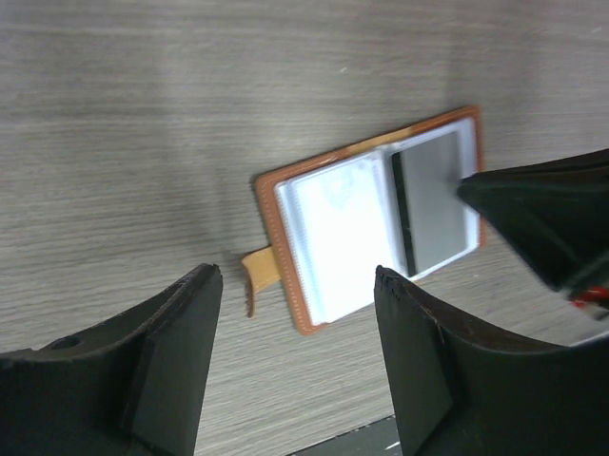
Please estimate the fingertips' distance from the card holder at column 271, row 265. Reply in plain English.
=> Measured from the fingertips, the card holder at column 271, row 265 is 6.5 centimeters away.
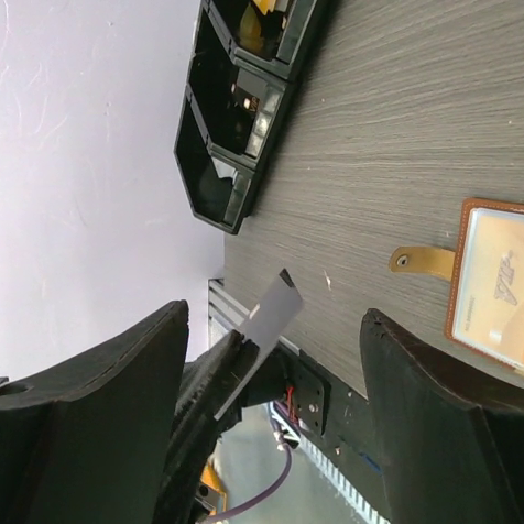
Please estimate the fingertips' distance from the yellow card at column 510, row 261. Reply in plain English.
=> Measured from the fingertips, the yellow card at column 510, row 261 is 18.5 centimeters away.
